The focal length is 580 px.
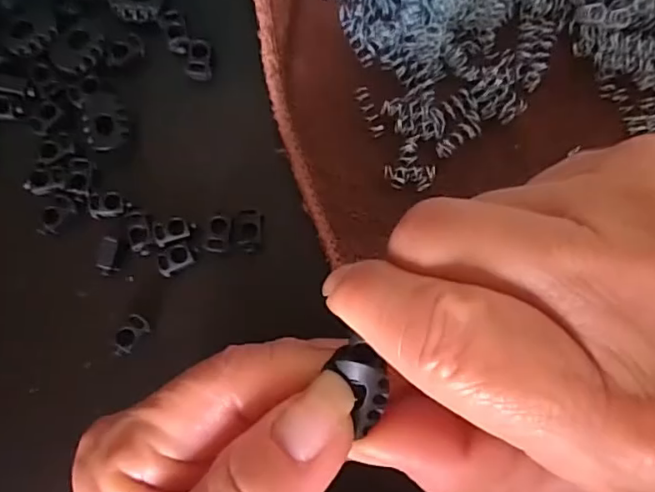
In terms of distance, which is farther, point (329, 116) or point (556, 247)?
point (329, 116)

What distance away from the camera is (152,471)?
0.452ft

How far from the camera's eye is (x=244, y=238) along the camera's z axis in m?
0.212

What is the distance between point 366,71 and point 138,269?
0.113m

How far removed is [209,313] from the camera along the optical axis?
213mm

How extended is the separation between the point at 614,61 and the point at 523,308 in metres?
0.158

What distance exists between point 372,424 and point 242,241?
0.315 ft

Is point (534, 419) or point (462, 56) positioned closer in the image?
point (534, 419)

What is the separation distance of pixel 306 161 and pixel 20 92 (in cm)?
10.7

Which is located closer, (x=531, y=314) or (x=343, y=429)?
(x=531, y=314)

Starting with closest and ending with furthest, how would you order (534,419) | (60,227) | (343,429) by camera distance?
(534,419)
(343,429)
(60,227)

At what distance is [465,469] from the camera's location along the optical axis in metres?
0.131

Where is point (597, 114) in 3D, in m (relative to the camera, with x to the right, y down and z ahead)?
(0.103, -0.050, 0.223)

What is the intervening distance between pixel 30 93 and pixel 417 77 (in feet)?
0.468

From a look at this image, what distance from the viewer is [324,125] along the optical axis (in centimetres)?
22.0

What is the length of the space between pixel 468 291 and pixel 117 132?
0.508 ft

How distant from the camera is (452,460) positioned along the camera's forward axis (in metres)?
0.131

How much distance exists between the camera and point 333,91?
0.730ft

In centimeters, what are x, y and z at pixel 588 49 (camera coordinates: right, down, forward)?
(9.9, -7.4, 22.4)

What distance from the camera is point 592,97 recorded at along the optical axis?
22.4cm

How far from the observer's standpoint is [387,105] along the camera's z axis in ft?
0.716

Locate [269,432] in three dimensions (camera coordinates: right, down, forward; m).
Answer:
(-0.013, 0.043, 0.131)

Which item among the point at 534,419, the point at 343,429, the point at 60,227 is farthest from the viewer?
the point at 60,227
